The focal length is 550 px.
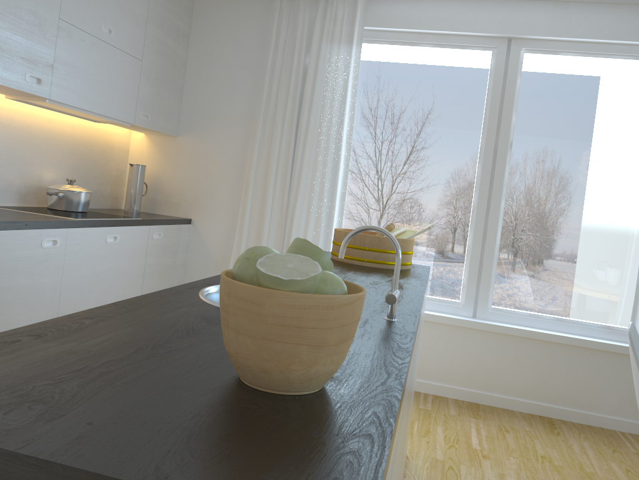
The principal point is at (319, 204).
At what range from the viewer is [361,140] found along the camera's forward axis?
3.99m

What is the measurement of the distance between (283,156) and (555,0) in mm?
2087

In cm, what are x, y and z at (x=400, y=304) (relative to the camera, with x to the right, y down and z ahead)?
(23, 28, 154)

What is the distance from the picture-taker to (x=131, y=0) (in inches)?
134

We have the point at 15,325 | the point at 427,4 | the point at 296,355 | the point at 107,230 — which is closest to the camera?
the point at 296,355

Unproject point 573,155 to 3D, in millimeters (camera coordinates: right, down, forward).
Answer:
(1693, -327, 3678)

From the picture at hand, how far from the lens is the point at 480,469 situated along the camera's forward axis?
2.71 metres

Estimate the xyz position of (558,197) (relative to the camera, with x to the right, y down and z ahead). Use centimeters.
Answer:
(160, -5, 369)

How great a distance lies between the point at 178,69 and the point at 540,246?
286cm

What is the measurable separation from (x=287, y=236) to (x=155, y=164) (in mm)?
1217

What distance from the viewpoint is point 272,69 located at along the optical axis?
399 centimetres

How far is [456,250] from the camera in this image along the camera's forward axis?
12.6ft

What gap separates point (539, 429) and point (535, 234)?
4.02 ft

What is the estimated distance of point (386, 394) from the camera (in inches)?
30.6

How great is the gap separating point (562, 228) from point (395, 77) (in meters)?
1.53

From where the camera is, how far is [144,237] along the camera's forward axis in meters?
3.53

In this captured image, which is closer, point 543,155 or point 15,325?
point 15,325

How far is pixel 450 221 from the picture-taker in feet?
12.6

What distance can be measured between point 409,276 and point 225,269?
2.16m

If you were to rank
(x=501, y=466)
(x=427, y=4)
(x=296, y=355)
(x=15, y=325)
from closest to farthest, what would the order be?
1. (x=296, y=355)
2. (x=15, y=325)
3. (x=501, y=466)
4. (x=427, y=4)

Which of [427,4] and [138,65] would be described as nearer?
[138,65]

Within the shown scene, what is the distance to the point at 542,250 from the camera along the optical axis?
371 centimetres
